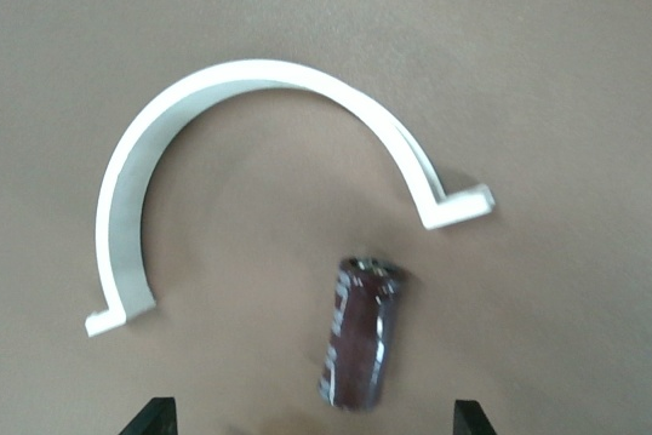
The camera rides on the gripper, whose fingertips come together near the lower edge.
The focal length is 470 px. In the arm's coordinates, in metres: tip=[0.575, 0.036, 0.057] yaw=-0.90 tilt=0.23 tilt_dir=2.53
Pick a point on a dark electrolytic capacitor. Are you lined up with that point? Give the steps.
Dark electrolytic capacitor: pixel (361, 331)
Spot straight below the gripper: (339, 380)
Offset right in the image ≈ 0.009 m
Offset up in the image ≈ 0.023 m
Image right, in the arm's axes = (cos(yaw), sin(yaw)) = (cos(-0.90), sin(-0.90)) = (0.622, -0.783)
Image up, in the arm's axes = (-sin(yaw), cos(yaw)) = (0.783, 0.622)
Move = offset right × image right + offset up × image up = 0.009 × (0.622, -0.783) + 0.023 × (0.783, 0.622) = (0.024, 0.007) m
Target = tip + move = (0.575, 0.036) + (0.024, 0.007) = (0.599, 0.043) m
Distance to move = √(0.024² + 0.007²) = 0.025 m
Lined up (within 0.02 m)? 0.025 ≥ 0.02, so no
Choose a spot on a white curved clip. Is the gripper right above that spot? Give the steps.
White curved clip: pixel (187, 102)
Spot straight below the gripper: (339, 380)
Offset right in the image ≈ -0.067 m
Offset up in the image ≈ 0.120 m
Image right, in the arm's axes = (cos(yaw), sin(yaw)) = (cos(-0.90), sin(-0.90)) = (0.622, -0.783)
Image up, in the arm's axes = (-sin(yaw), cos(yaw)) = (0.783, 0.622)
Move = offset right × image right + offset up × image up = -0.067 × (0.622, -0.783) + 0.120 × (0.783, 0.622) = (0.052, 0.127) m
Target = tip + move = (0.575, 0.036) + (0.052, 0.127) = (0.627, 0.163) m
Distance to move = √(0.052² + 0.127²) = 0.137 m
Lined up (within 0.02 m)? 0.137 ≥ 0.02, so no
